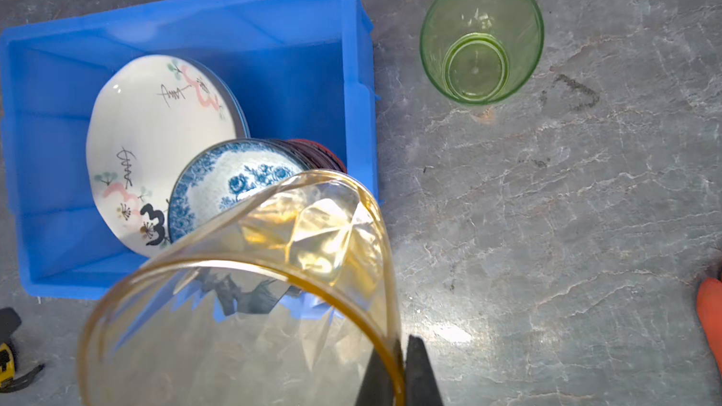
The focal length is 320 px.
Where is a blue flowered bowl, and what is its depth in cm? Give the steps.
Pixel: (235, 167)
Endpoints: (169, 207), (280, 146)
Size in the image = sqrt((280 - 169)^2 + (207 - 146)^2) = 127 px
Physical size ≈ 9.0 cm
Depth = focal length * physical size / size in the image = 320 * 9.0 / 127 = 22.7 cm
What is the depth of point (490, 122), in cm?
31.1
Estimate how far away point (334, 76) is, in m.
0.34
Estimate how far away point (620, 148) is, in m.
0.29
